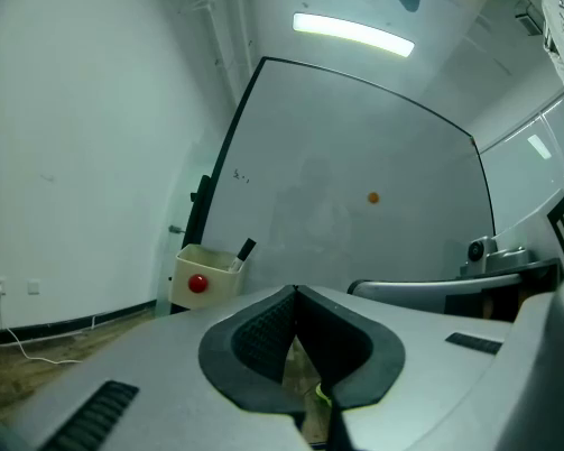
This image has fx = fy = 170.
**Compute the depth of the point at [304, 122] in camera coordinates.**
About 46.3 cm.

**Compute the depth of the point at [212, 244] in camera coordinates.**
About 39.4 cm.

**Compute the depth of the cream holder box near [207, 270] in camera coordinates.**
About 27.9 cm.

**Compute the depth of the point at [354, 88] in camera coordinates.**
About 51.5 cm.

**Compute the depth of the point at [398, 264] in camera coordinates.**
About 42.8 cm.

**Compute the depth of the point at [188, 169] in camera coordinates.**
About 211.8 cm.

